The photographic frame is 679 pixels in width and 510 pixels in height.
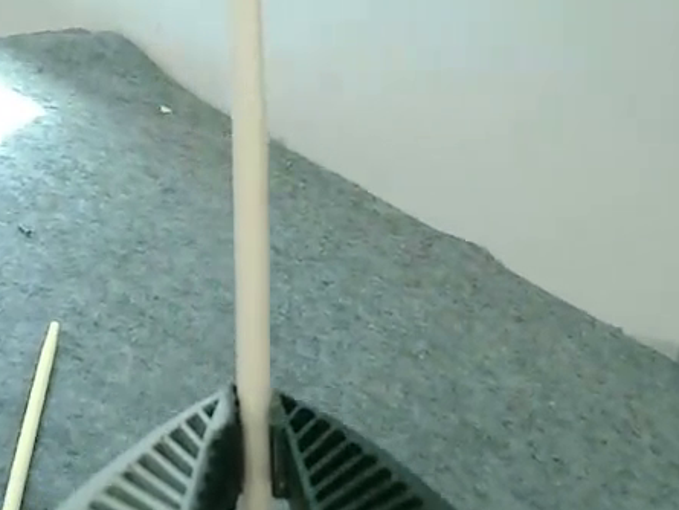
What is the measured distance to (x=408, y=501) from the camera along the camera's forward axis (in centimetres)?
9.6

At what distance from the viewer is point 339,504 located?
0.322ft

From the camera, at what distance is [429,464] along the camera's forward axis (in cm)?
27.7

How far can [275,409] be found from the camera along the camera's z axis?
0.13m
